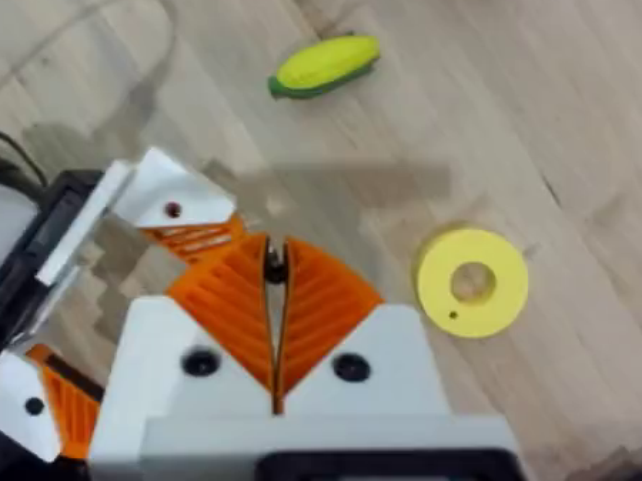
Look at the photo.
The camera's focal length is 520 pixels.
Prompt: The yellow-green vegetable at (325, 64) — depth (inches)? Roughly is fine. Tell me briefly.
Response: Measured from the camera, the yellow-green vegetable at (325, 64) is 16 in away.

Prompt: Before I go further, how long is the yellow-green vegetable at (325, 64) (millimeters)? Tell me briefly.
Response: Lengthwise, the yellow-green vegetable at (325, 64) comes in at around 91 mm.

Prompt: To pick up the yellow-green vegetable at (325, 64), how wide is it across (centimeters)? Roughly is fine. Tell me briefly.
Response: The estimated width of the yellow-green vegetable at (325, 64) is 4 cm.

